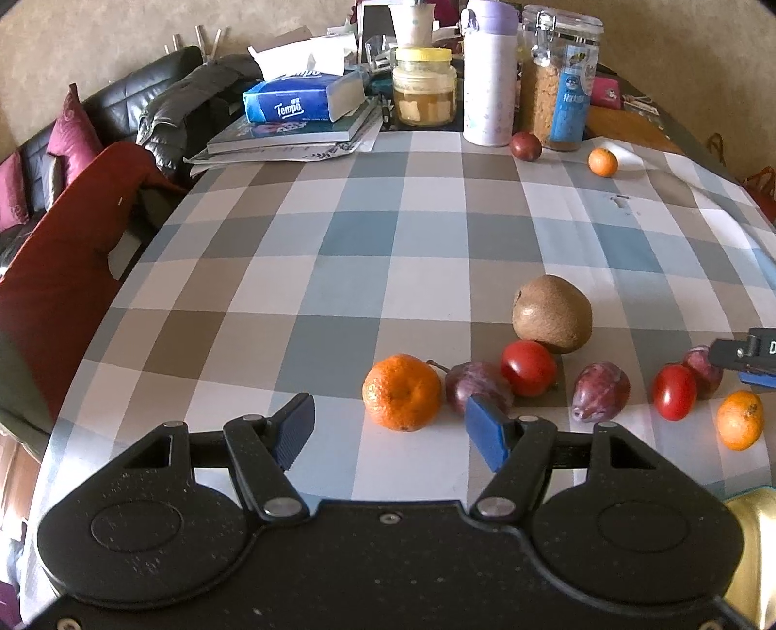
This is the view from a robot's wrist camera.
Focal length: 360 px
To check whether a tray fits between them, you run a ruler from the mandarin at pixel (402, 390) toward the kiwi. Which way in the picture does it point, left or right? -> right
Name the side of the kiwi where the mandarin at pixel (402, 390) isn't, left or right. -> right
